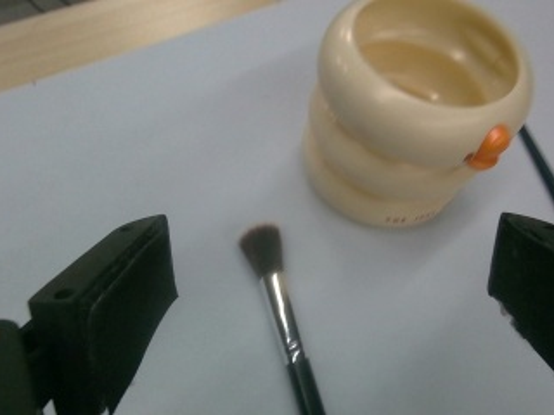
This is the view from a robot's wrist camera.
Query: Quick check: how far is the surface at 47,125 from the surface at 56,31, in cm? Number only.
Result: 12.1
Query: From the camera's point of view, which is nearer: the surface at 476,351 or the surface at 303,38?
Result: surface at 476,351
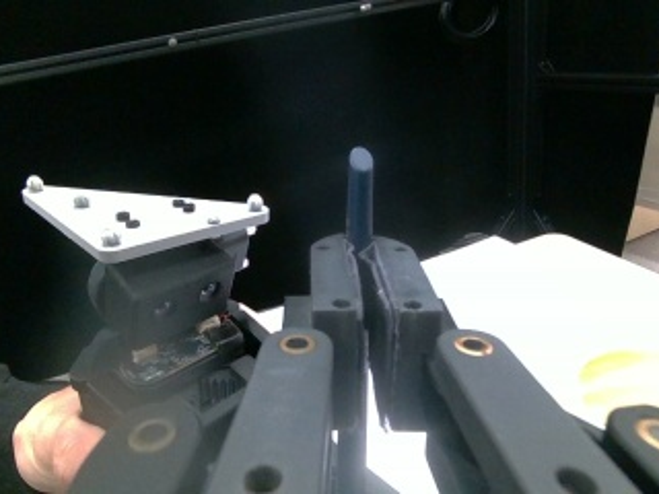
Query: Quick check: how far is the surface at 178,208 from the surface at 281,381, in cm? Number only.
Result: 13.2
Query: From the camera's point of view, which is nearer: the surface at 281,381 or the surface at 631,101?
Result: surface at 281,381
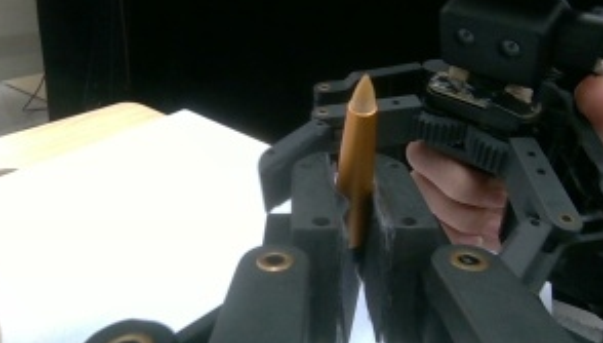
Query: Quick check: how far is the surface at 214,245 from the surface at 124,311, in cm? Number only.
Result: 9.8
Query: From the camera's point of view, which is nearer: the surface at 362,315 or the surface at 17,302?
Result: surface at 17,302
